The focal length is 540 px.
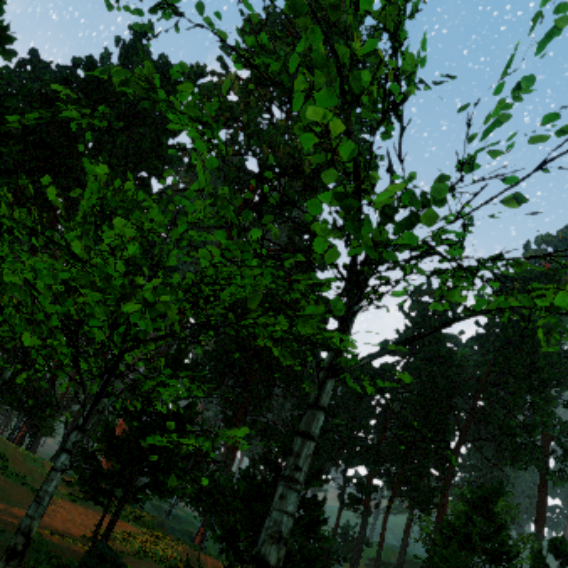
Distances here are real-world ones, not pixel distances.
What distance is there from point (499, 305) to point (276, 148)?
115 feet

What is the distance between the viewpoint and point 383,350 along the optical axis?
9.90 meters

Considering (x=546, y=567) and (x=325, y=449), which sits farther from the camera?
(x=325, y=449)

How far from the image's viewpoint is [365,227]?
8.77 metres

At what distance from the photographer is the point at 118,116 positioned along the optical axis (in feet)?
146

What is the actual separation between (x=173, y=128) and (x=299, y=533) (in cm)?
965

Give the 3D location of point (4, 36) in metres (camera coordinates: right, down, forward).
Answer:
(-7.24, -6.32, 13.74)

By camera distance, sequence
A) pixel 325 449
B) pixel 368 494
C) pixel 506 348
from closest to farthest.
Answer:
pixel 368 494
pixel 325 449
pixel 506 348

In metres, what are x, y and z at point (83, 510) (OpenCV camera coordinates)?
(-11.54, 13.02, 28.33)

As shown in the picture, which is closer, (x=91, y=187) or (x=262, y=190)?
(x=91, y=187)

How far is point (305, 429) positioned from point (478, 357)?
7095 cm

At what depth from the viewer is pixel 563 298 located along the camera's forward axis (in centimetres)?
787

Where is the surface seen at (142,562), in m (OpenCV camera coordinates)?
(-6.65, 13.10, 23.25)

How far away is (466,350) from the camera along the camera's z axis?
7127 cm

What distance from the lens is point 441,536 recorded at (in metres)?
34.3

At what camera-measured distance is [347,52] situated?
27.3ft

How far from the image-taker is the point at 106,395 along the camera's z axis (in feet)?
25.9

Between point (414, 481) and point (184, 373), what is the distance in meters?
52.3

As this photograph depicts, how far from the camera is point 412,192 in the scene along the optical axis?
8652 mm

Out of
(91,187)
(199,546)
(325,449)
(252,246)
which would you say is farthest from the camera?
(325,449)

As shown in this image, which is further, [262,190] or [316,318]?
[262,190]

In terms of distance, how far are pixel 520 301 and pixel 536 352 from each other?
5727 cm

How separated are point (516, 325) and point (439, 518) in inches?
912
